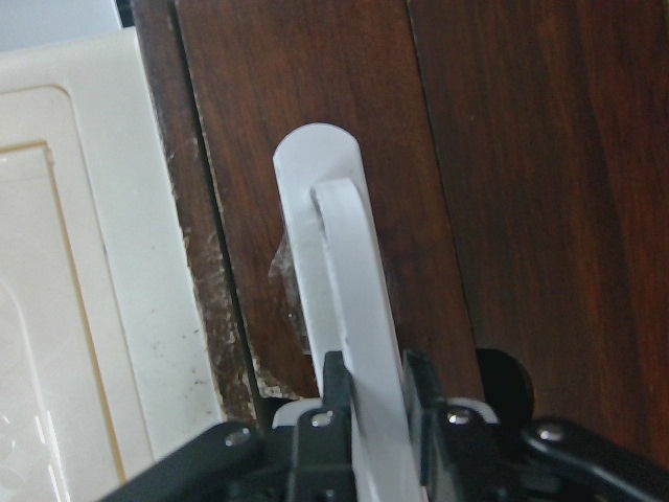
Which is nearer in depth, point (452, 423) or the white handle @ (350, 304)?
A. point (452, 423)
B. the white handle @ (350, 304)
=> A. point (452, 423)
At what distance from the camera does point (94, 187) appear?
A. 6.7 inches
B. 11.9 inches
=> A. 6.7 inches
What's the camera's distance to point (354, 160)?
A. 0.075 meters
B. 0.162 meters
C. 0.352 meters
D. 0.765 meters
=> B. 0.162 meters
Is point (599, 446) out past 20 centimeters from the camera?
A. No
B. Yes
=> A. No
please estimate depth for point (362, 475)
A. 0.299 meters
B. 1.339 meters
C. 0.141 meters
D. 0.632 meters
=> C. 0.141 meters
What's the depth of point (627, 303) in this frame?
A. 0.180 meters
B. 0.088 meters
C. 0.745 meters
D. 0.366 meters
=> A. 0.180 meters
